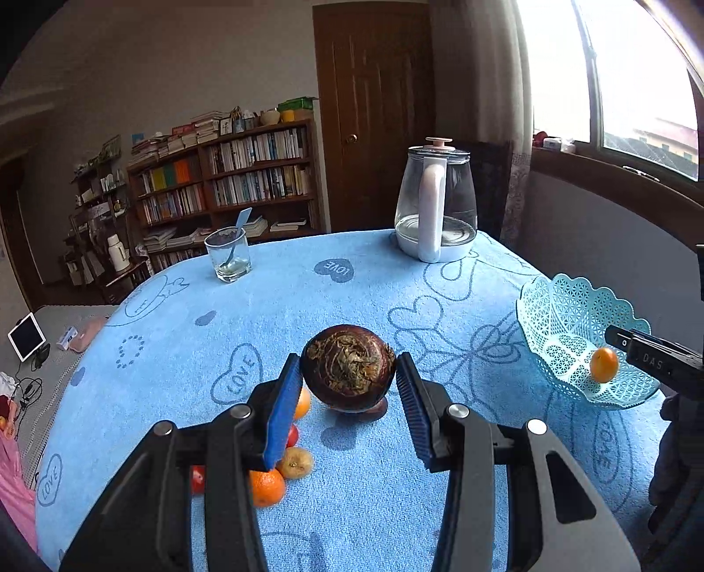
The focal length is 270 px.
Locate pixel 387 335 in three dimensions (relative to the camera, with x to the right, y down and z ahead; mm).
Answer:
(45, 52, 308)

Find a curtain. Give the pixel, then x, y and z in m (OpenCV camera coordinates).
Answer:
(506, 110), at (0.696, -0.794, 0.848)

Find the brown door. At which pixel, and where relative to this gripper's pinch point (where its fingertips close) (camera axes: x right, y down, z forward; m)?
(374, 115), offset (0.182, -1.283, 1.503)

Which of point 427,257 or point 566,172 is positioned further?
point 566,172

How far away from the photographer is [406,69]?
1.413 meters

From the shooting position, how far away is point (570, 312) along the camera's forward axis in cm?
27.9

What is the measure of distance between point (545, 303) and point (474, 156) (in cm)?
112.9

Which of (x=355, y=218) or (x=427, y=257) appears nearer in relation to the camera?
(x=427, y=257)

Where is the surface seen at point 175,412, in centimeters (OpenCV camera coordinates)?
(-18.1, 12.7, 21.8)

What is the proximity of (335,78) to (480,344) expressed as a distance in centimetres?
199.1

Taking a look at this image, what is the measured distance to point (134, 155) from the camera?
1514mm

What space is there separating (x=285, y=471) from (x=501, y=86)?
4.714 feet

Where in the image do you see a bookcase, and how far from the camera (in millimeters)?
[229,176], 1734 millimeters

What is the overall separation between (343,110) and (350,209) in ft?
2.540

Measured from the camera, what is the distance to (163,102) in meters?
1.416

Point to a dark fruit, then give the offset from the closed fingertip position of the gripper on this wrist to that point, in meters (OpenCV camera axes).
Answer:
(348, 368), offset (0.000, -0.003, -0.021)

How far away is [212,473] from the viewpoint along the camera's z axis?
0.048 metres

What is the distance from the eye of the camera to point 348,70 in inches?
57.20

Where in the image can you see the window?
[616,75]

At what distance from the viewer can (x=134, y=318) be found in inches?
13.48

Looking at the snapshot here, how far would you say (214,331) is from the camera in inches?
12.66

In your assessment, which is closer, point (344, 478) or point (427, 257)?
point (344, 478)
